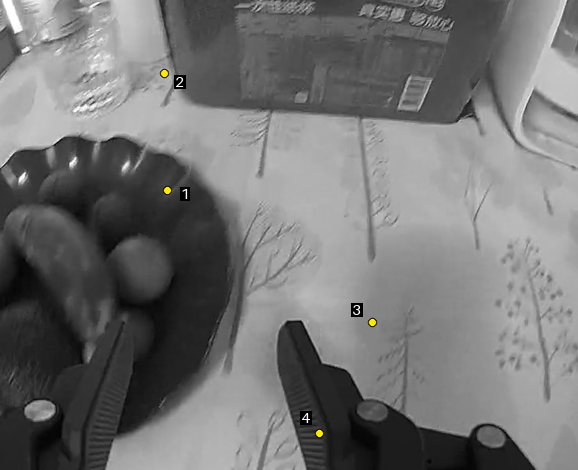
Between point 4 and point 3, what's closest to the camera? The closer one is point 4.
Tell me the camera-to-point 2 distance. Point 2 sits about 40 cm away.
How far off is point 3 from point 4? ~19 cm
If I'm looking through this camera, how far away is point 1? It's 28 cm away.
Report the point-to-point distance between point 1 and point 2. ~18 cm
